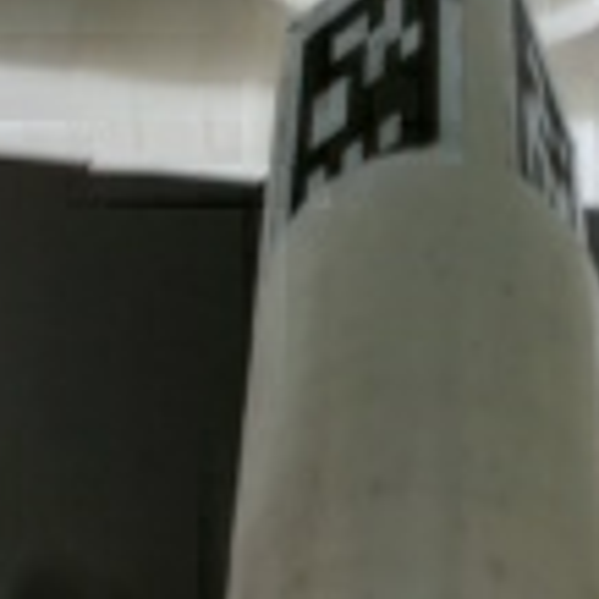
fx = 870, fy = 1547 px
Operator: From where this photo was taken, how far away is pixel (469,409)? Roughly is fine.
Robot: 8 centimeters
Operator: Give me the depth of pixel (189,250). Roughly is fine.
Robot: 32 centimeters
Operator: Kindly provide the distance between pixel (112,343) and pixel (409,398). Roughly is fine.
Robot: 28 centimeters
Operator: Report the depth value at pixel (57,508). Roughly is fine.
Robot: 40 centimeters
Operator: Range to pixel (409,398)? Roughly is fine.
Robot: 8 centimeters
Operator: checking depth order, pixel (524,491) or pixel (118,228) nearer the camera?
Robot: Pixel (524,491)
Operator: Checking: how far is pixel (469,409) from pixel (57,508)? Roughly is fine.
Robot: 35 centimeters
